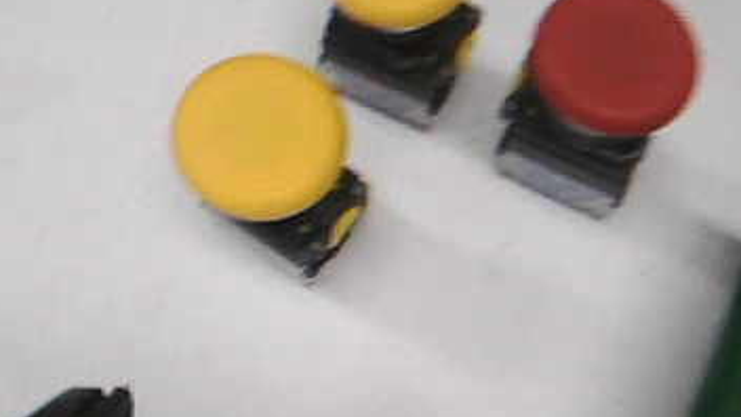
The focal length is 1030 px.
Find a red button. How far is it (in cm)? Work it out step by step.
Location: (613, 49)
Endpoints: (541, 20), (692, 96)
Size in pixels = √((692 - 541)² + (96 - 20)²) = 169 px
Physical size ≈ 3.8 cm
Distance = focal length × physical size / size in pixels = 1030 × 3.8 / 169 = 23.2 cm
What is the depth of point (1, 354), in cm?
28.0
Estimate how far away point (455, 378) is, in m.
0.284
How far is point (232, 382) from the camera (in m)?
0.281
